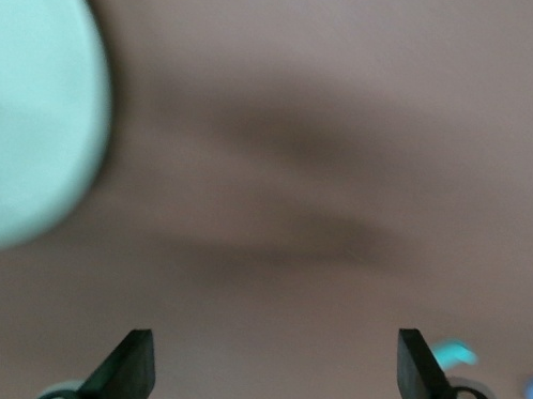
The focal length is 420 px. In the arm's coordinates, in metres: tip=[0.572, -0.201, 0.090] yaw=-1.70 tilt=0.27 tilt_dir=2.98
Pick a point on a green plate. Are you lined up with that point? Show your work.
Green plate: at (21, 80)
Spot straight below the gripper: (286, 225)
Offset right in the image ~ -0.138 m
Offset up in the image ~ 0.092 m
Image right, in the arm's axes = (cos(yaw), sin(yaw)) = (cos(-1.70), sin(-1.70)) = (-0.129, -0.992)
Image up, in the arm's axes = (-sin(yaw), cos(yaw)) = (0.992, -0.129)
Move = offset right * image right + offset up * image up = -0.138 * (-0.129, -0.992) + 0.092 * (0.992, -0.129) = (0.109, 0.125) m
Target = tip + move = (0.572, -0.201) + (0.109, 0.125) = (0.681, -0.076) m
Length of the move = sqrt(0.109**2 + 0.125**2) = 0.166 m
Lined up (within 0.02 m)? 0.166 >= 0.02, so no
